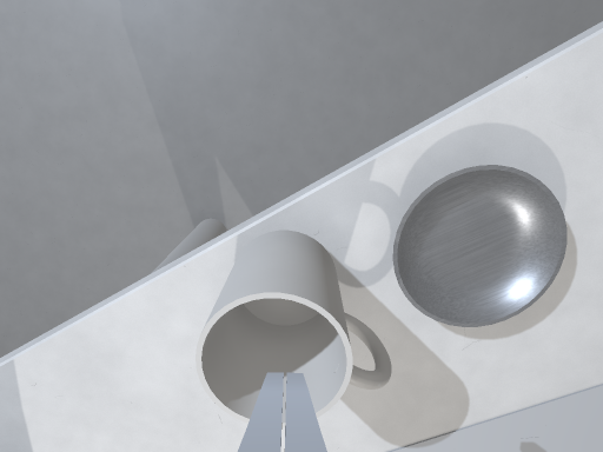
**Question:** I want the one farther from the camera, pixel x=183, y=108 or the mug at x=283, y=328.
**Answer:** Pixel x=183, y=108

**Question:** If I'm looking through this camera, how far away is the bowl at x=479, y=246? [m]
**Answer:** Roughly 0.276 m

**Question:** Okay, pixel x=93, y=99 versus pixel x=44, y=323: which one's closer to the camera?
**Answer:** Pixel x=93, y=99

**Question:** Which of these two is further from the camera: pixel x=373, y=263, pixel x=213, y=111?
**Answer:** Pixel x=213, y=111

**Question:** Compute the depth of pixel x=570, y=311 in camera coordinates. [m]
**Answer:** Roughly 0.294 m

